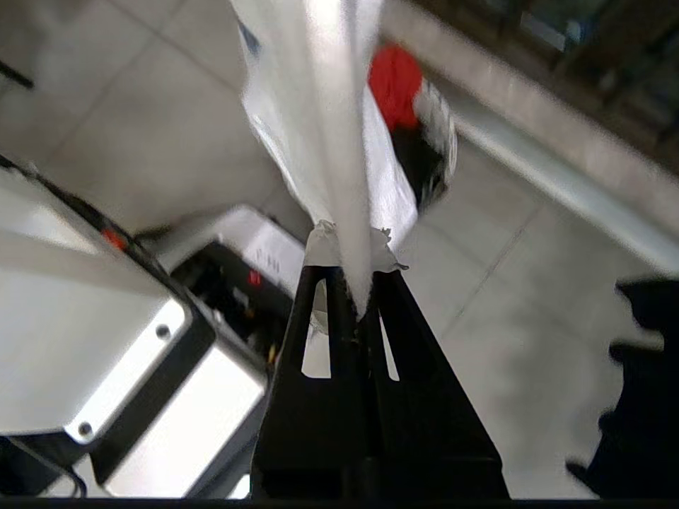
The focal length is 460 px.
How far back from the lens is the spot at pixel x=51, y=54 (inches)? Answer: About 53.9 in.
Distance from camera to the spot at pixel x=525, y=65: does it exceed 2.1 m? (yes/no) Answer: no
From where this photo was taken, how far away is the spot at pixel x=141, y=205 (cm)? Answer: The depth is 131.8 cm.
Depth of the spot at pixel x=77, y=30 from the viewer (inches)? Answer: Around 53.6 in.
